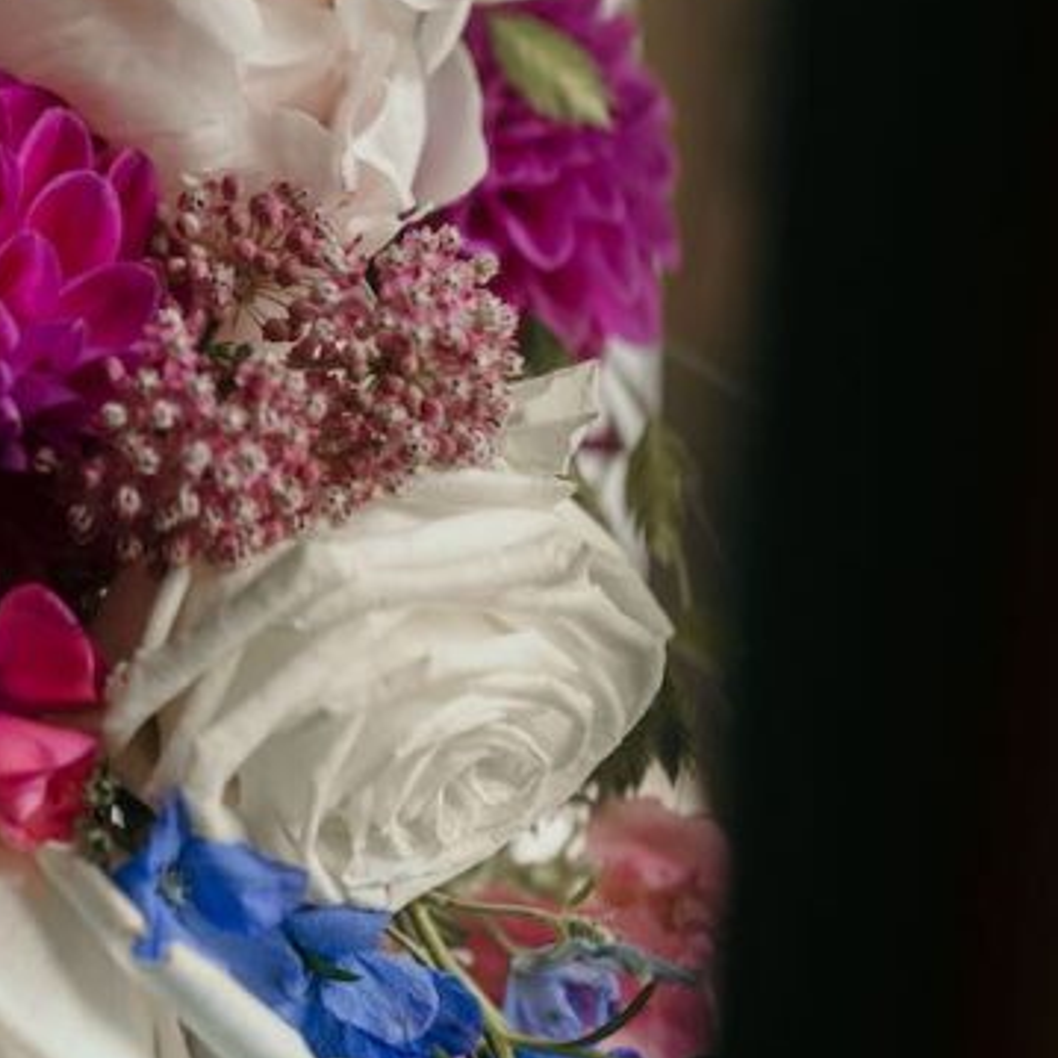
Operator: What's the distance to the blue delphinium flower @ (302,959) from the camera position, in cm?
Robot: 44.6cm.
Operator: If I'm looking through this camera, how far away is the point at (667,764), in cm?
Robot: Maybe 50.0cm.
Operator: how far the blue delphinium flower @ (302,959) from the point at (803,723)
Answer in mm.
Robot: Somewhere around 109mm.
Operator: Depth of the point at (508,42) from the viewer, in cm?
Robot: Estimated at 51.9cm.
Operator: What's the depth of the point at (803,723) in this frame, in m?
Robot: Its depth is about 0.351m.
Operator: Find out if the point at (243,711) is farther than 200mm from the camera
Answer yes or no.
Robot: yes
